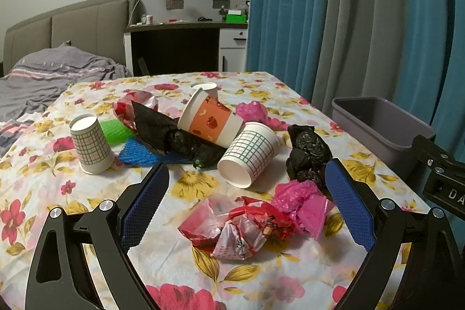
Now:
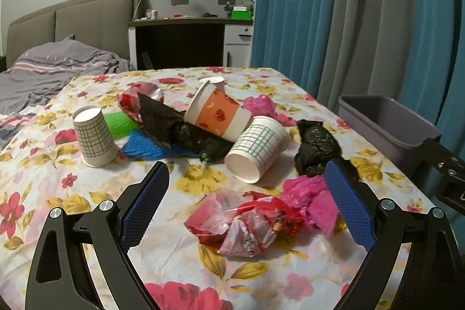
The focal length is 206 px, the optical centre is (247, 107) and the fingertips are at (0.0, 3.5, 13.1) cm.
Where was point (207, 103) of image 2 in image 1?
[199, 111]
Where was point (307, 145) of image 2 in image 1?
[298, 150]
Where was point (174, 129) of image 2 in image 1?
[168, 137]
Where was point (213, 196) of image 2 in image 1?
[206, 201]
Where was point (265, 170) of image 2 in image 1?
[257, 175]
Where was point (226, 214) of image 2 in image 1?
[218, 219]
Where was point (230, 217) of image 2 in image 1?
[222, 221]
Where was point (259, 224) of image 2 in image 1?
[250, 229]
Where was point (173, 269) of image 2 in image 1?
[169, 271]
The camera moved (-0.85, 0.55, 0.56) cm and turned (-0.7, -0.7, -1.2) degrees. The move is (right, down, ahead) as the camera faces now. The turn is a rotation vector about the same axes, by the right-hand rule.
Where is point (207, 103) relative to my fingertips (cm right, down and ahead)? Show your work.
Same point in image 1: (199, 111)
Lens distortion: small
Without the rotation = (199, 111) rotated by (0.7, 0.7, 1.2) degrees = (202, 107)
Disparity in x = 202 − 207 = -5 px, too small to triangulate
Depth by eye ≈ 27.6 cm
Right of the camera = (x − centre x) × depth ÷ focal length = (207 − 247) × 27.6 ÷ 206 = -5.4 cm
Down from the camera = (y − centre y) × depth ÷ focal length = (103 − 107) × 27.6 ÷ 206 = -0.5 cm
From the fingertips = (right, down, depth) − fingertips = (-5.4, -0.5, 27.6) − (0.0, 3.5, 13.1) = (-5.4, -4.0, 14.5) cm
Would closing now pinch that exact spot? no
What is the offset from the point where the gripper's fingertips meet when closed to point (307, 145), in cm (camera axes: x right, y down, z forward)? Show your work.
Same point in image 1: (298, 150)
Lens distortion: small
Without the rotation = (298, 150) rotated by (0.7, 0.7, 1.2) degrees = (300, 149)
Disparity in x = 300 − 307 = -7 px, too small to triangulate
Depth by eye ≈ 25.4 cm
Right of the camera ≈ 7.7 cm
Down from the camera ≈ 4.8 cm
From the fingertips = (right, down, depth) − fingertips = (7.7, 4.8, 25.4) − (0.0, 3.5, 13.1) = (7.7, 1.3, 12.3) cm
Would closing now pinch that exact spot? no
